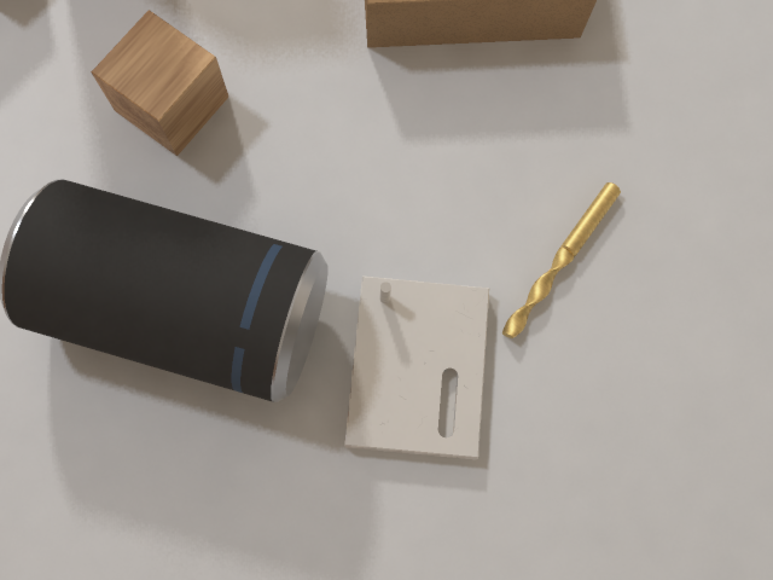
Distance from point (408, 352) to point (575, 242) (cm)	9
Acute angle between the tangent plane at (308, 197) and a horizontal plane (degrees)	0
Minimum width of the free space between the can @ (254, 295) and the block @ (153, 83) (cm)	4
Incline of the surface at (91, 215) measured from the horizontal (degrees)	27
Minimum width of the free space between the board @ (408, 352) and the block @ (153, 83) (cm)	11
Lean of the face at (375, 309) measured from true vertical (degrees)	90
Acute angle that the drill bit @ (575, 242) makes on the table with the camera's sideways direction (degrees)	54
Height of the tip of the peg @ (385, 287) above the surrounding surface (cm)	2
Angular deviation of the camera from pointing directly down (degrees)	15
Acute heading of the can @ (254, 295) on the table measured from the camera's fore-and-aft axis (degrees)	78
